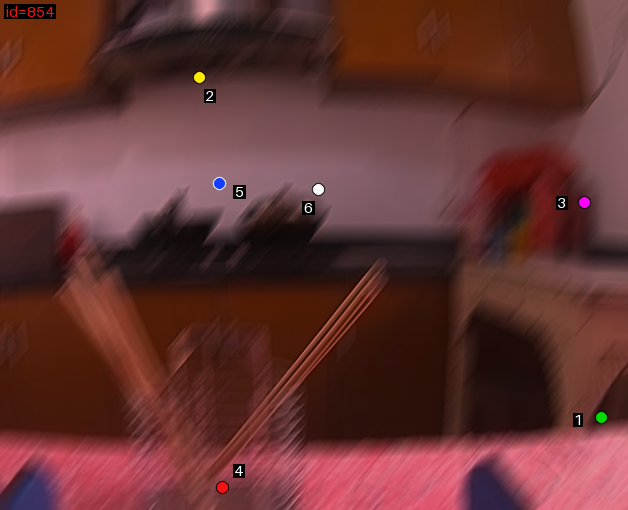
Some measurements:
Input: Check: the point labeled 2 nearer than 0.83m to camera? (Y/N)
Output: N
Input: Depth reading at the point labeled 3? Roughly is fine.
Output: ~1.9m
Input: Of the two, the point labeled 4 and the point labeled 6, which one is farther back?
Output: the point labeled 6
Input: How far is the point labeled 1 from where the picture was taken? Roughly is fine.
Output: ~1.6m
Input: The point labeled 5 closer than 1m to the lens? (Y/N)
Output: N
